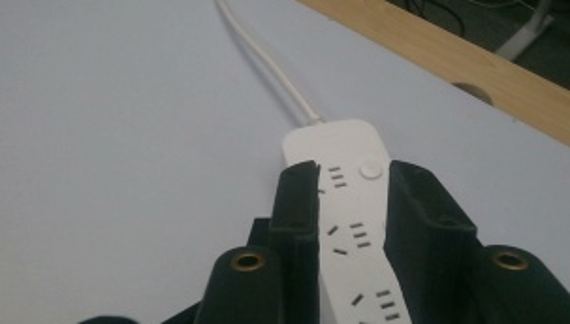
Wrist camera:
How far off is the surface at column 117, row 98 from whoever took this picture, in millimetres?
335mm

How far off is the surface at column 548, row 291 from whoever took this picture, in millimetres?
60mm

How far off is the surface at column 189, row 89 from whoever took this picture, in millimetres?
341mm

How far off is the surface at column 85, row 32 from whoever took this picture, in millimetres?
386mm

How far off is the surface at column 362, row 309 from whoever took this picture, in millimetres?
201mm

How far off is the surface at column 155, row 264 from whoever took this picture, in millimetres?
250mm

